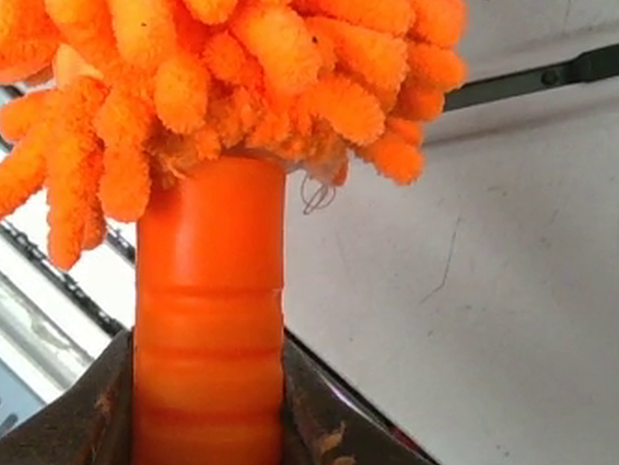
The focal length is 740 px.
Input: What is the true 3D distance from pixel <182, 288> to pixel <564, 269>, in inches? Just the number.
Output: 9
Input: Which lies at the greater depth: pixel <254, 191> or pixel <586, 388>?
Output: pixel <586, 388>
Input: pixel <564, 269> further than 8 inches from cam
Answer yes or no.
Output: Yes.
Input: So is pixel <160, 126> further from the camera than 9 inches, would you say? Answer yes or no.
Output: No.
